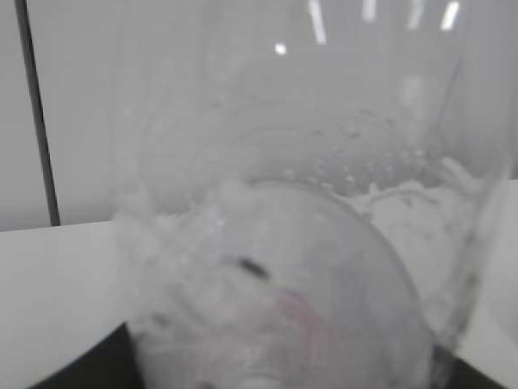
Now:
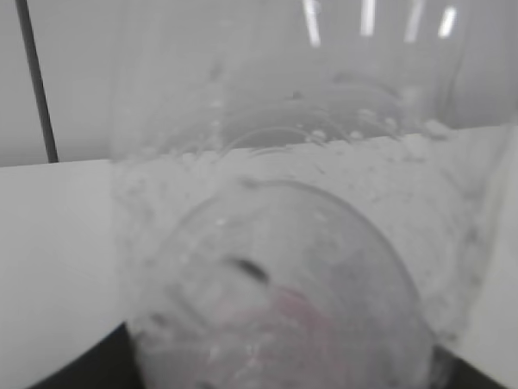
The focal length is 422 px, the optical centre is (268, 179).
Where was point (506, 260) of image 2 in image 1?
[476, 320]
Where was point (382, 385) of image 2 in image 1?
on the gripper
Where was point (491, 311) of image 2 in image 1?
hidden
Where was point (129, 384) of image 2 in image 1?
on the gripper
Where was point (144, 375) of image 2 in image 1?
on the gripper
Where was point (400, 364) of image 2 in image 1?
on the gripper
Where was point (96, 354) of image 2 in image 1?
on the gripper
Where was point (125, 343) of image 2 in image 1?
on the gripper
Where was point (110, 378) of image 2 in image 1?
on the gripper
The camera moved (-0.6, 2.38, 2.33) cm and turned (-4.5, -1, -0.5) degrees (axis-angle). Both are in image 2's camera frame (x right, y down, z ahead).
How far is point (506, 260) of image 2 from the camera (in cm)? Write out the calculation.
In image 1: (476, 320)
Lens distortion: small
With the camera's turn undone = (476, 320) rotated by (4.5, 1, 0.5) degrees = (479, 287)
Shift in x = 479 - 506 = -27 px
Pixels from centre = 479 - 268 = 211 px
Depth = (focal length · move right - pixels from centre · move ahead) / shift = (422 · (-0.6) - 211 · 2.33) / (-27) = (-253.2 - 491.63) / (-27) = -744.83 / (-27) = 27.6 cm
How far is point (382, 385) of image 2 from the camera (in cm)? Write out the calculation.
In image 1: it moves with the camera, so can't triangulate
Depth ≈ 7.9 cm
